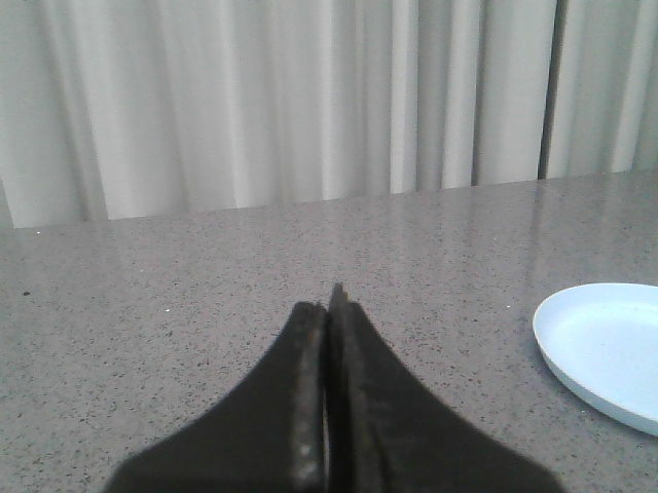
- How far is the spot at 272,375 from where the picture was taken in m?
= 0.084
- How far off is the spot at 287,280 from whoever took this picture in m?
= 0.537
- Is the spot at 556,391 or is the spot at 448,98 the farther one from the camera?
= spot at 448,98
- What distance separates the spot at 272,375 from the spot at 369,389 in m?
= 0.016
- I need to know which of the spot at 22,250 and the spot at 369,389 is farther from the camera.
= spot at 22,250
